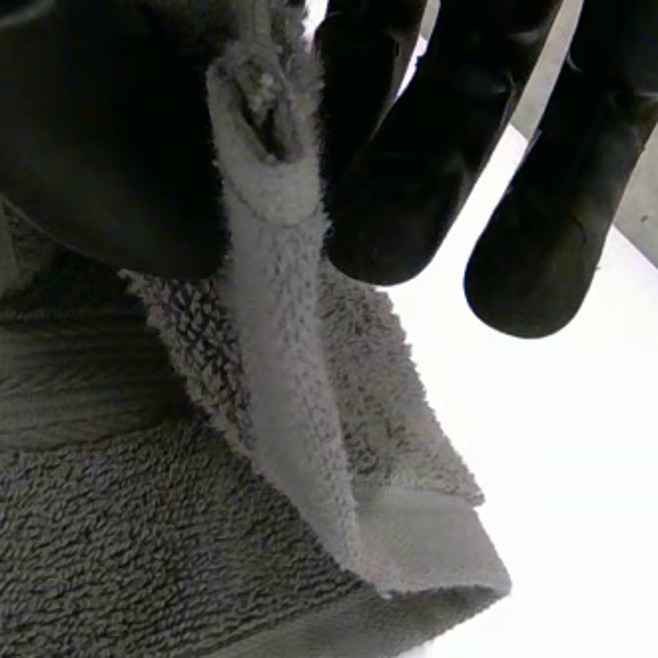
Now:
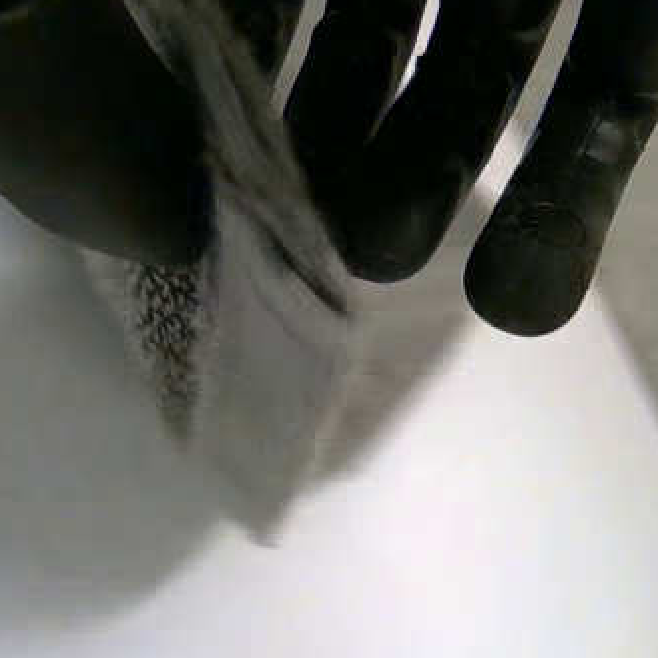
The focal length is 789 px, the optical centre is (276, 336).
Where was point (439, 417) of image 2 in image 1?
[467, 351]
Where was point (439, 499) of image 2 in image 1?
[500, 439]
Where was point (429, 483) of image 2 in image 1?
[483, 424]
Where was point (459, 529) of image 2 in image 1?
[534, 465]
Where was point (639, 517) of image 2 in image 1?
out of view
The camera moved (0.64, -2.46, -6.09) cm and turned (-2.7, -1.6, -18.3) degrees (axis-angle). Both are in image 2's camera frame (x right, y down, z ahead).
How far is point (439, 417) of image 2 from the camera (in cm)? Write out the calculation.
Match in image 1: (467, 351)
Lens distortion: small
Without the rotation = (467, 351) rotated by (2.7, 1.6, 18.3) degrees = (481, 377)
Disparity in x = 481 − 439 = 42 px
Pixels from centre = 481 − 276 = 205 px
Depth = (focal length × move right − pixels from centre × move ahead) / disparity = (789 × 0.64 − 205 × (-6.09)) / 42 = (504.96 − (-1248.45)) / 42 = 1753.41 / 42 = 41.7 cm
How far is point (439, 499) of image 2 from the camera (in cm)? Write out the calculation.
Match in image 1: (500, 439)
Lens distortion: small
Without the rotation = (500, 439) rotated by (2.7, 1.6, 18.3) degrees = (484, 471)
Disparity in x = 484 − 439 = 45 px
Pixels from centre = 484 − 276 = 208 px
Depth = (focal length × move right − pixels from centre × move ahead) / disparity = (789 × 0.64 − 208 × (-6.09)) / 45 = (504.96 − (-1266.72)) / 45 = 1771.68 / 45 = 39.4 cm
